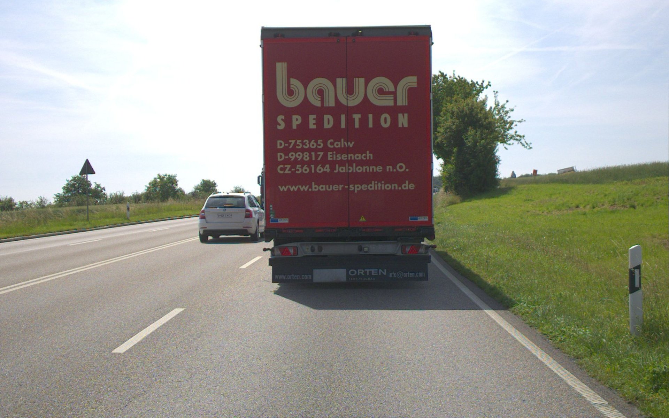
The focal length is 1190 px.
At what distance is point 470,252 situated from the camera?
2622 cm

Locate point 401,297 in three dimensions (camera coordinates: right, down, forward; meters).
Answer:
(0.96, 1.29, 16.63)

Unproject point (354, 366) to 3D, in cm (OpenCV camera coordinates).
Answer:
(19, 139, 1027)

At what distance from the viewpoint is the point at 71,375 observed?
979cm

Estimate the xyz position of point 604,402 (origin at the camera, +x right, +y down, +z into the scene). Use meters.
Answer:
(1.95, 1.41, 8.59)

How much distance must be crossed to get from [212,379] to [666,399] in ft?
11.6

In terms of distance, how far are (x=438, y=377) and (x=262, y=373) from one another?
1.44 meters

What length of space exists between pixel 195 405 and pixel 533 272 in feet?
42.3

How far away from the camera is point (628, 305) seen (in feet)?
47.6

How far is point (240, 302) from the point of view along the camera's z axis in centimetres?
1604

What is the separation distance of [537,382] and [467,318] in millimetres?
4679

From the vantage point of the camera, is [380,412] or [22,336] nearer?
[380,412]

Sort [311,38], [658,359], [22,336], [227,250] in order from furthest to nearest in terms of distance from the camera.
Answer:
[227,250]
[311,38]
[22,336]
[658,359]

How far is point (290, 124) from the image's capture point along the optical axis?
687 inches

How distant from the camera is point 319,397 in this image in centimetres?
880

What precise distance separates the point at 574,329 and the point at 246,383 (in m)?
4.30

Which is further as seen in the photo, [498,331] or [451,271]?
[451,271]

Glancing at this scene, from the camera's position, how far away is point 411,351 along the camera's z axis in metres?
11.3

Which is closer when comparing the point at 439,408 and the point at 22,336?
the point at 439,408

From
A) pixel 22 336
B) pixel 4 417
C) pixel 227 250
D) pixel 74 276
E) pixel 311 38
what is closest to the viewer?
pixel 4 417

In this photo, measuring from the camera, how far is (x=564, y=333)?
12.2 meters

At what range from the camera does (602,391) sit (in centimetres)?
916

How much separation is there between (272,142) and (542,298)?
4679mm
